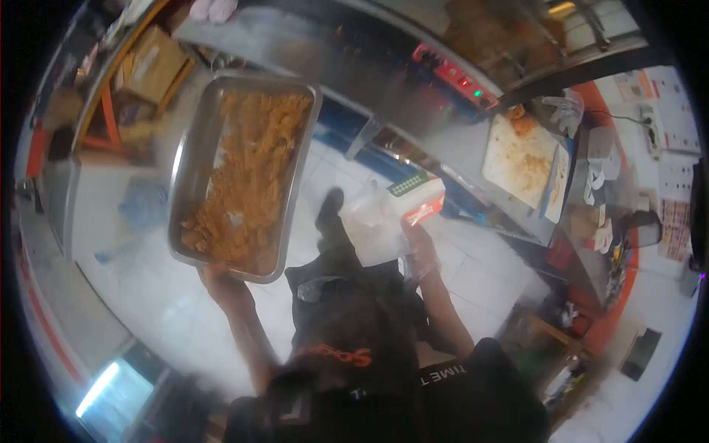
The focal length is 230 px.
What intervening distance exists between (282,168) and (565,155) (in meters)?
0.975

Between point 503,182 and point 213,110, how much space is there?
0.695 m

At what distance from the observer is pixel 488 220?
868mm

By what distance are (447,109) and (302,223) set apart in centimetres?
110.1

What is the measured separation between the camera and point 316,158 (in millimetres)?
1283

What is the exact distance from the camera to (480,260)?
1570mm

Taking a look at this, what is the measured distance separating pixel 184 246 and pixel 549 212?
972 mm

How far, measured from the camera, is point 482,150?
56.8 cm

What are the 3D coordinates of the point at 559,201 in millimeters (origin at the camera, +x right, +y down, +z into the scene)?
(742, -54, 602)

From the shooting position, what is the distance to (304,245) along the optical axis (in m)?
1.403

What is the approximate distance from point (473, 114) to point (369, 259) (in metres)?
0.470

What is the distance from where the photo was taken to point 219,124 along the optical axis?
0.301m

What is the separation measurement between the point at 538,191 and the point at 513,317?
5.896ft

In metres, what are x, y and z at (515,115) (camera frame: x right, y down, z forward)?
(0.445, -0.290, 0.496)

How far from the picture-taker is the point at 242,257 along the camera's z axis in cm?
30.4

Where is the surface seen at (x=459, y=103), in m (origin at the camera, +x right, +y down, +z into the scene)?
(0.265, -0.301, 0.512)

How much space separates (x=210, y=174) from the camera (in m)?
0.307

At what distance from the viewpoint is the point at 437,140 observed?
63.2cm
